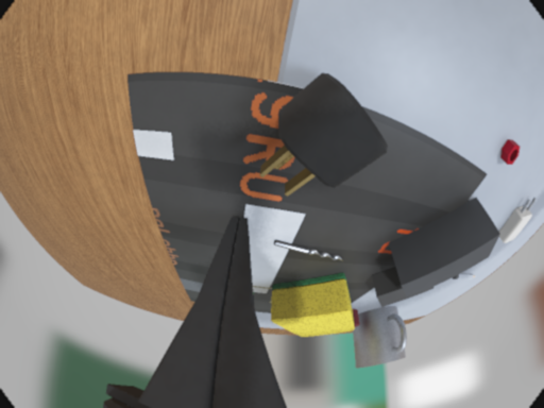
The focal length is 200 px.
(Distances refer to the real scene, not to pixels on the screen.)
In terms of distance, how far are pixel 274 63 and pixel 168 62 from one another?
1.273 feet

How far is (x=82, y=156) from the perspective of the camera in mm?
819

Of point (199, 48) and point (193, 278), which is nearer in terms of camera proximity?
point (193, 278)

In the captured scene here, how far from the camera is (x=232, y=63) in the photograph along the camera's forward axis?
570mm

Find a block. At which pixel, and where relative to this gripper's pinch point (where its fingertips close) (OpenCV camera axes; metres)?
[444, 248], offset (0.141, 0.018, -0.022)

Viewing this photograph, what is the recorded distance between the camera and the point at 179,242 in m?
0.15

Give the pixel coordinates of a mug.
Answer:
[379, 337]

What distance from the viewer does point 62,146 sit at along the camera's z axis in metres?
0.75

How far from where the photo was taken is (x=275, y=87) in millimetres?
71

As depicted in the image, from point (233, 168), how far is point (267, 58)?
0.65 metres

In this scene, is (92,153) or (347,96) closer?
(347,96)

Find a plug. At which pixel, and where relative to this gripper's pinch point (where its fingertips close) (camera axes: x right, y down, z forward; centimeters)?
(325, 135), offset (3.4, -3.2, -7.5)

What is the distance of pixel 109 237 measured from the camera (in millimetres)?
1409

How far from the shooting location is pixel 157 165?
0.10 metres

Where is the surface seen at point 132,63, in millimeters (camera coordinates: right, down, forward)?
(-543, -547, 525)

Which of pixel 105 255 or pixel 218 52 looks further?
pixel 105 255

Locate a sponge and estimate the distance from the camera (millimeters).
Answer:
(312, 306), 162 millimeters

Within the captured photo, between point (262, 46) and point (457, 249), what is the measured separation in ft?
2.34

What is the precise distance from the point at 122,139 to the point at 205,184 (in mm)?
997

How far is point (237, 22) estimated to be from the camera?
46.7 centimetres

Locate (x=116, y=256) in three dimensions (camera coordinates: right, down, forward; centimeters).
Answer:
(-165.0, 55.8, 167.4)
